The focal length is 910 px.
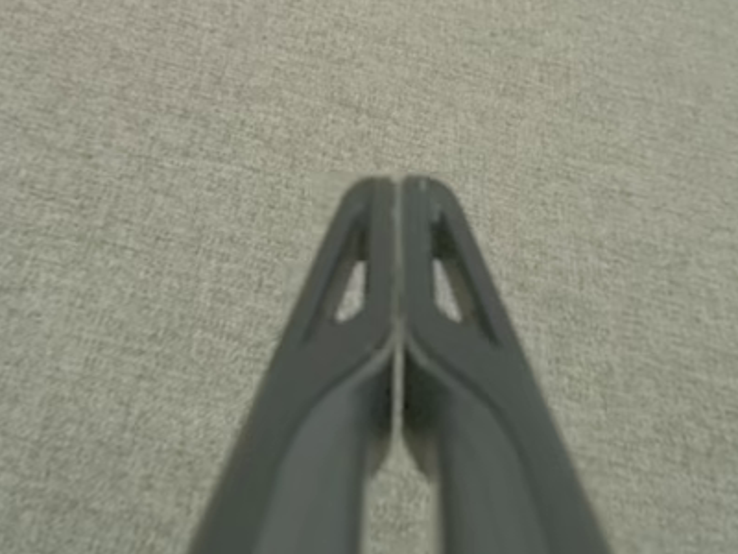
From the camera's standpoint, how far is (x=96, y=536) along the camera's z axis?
0.157 m

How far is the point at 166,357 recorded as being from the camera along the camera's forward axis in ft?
0.581

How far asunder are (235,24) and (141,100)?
1.58 inches

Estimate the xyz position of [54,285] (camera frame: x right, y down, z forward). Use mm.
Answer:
(-61, 1, 179)

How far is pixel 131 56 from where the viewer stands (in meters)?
0.219

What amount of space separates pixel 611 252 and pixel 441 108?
0.058 metres

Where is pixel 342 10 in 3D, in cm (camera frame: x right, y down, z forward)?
(-0.7, -7.6, 25.1)

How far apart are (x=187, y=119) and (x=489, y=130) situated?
0.079 metres

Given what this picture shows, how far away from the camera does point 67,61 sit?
213 millimetres

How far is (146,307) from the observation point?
18.2 cm

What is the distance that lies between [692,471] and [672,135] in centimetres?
10.3

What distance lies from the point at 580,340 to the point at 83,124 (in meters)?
0.122

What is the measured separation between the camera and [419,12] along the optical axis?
0.260 m

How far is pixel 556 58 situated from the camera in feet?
0.861

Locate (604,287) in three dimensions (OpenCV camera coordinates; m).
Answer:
(0.056, 0.002, 0.214)

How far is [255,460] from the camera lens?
72mm

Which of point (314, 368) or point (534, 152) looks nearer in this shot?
point (314, 368)

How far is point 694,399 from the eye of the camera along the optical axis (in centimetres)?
20.2

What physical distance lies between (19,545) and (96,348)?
0.037m
